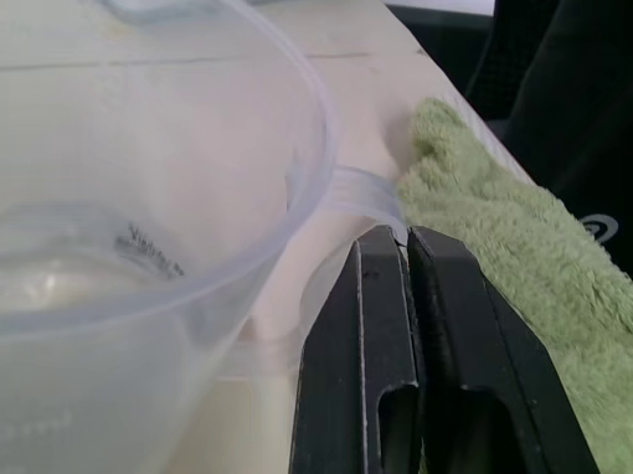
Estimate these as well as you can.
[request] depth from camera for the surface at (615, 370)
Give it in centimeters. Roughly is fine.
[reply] 14
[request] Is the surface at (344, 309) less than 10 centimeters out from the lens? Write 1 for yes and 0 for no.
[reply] 1
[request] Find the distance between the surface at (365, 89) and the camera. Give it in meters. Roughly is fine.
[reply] 0.28
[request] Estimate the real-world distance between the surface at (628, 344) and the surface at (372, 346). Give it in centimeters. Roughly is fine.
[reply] 12
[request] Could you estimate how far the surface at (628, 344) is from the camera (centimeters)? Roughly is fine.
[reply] 15
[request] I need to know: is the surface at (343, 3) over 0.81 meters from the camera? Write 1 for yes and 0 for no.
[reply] 0
